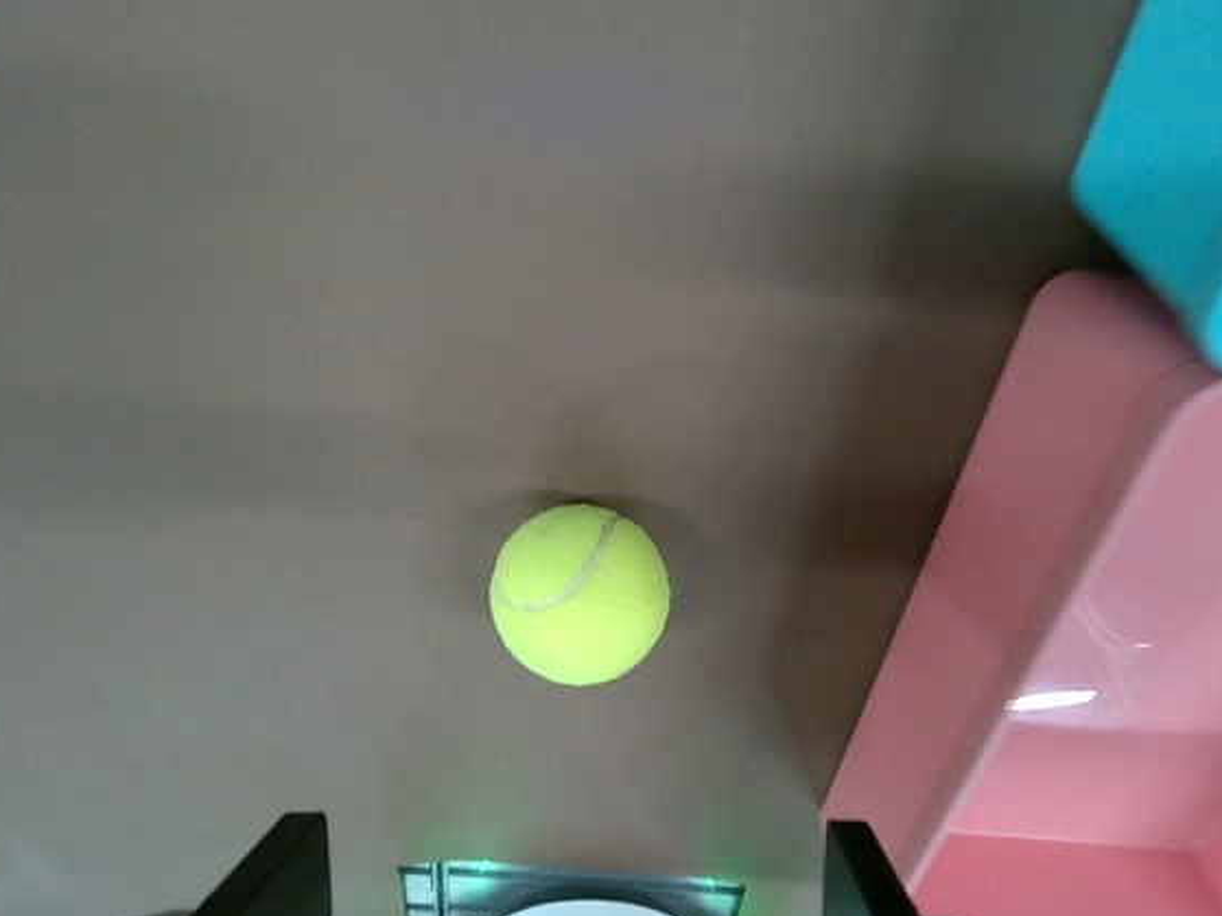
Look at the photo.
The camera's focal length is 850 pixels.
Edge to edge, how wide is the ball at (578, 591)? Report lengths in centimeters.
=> 6.3 centimeters
